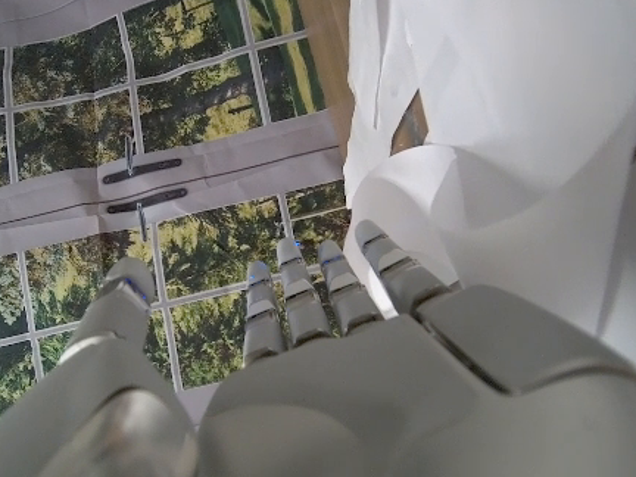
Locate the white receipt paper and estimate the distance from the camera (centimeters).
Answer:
[513,117], 14.5 centimeters

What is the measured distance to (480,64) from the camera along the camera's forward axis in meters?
0.15

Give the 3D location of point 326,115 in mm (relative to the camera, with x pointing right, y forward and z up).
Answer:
(8, 513, 170)

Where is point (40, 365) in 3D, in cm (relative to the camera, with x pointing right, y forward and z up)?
(-39.8, 40.8, -16.8)

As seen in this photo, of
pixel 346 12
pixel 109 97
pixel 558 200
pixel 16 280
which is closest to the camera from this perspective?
pixel 558 200

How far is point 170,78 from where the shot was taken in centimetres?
50.4

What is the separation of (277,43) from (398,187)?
15.35 inches

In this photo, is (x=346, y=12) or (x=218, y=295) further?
(x=218, y=295)

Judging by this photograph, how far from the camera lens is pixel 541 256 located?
0.326 feet

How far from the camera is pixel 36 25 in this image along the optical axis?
19.98 inches

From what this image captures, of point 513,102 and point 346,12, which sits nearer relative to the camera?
point 513,102

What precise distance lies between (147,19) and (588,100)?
60.7 centimetres

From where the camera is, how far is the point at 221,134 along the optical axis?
0.49m

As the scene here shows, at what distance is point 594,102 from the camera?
0.362 ft

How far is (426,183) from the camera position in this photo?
22.4cm

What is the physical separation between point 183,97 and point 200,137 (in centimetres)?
6.9

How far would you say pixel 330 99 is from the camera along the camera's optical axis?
0.48m

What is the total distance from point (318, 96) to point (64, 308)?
47.5cm
